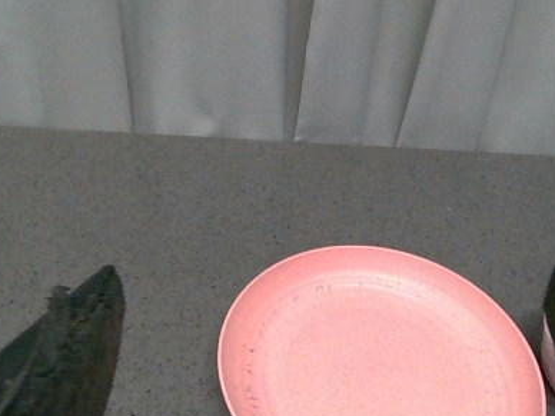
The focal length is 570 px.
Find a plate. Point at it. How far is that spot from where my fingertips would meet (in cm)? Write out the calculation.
Where the fingertips would meet: pixel (333, 283), depth: about 10.2 cm
Plate: pixel (379, 379), depth: about 41.1 cm
Forward = object depth - fingertip depth = 41.1 - 10.2 = 30.9 cm
Right of the fingertips: about 6.5 cm
Down from the fingertips: about 12.6 cm
Straight-line distance = sqrt(forward^2 + right^2 + down^2) = sqrt(30.9^2 + 6.5^2 + 12.6^2) = 34.0 cm
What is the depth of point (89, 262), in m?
0.509
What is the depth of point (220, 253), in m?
0.528
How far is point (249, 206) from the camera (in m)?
0.591
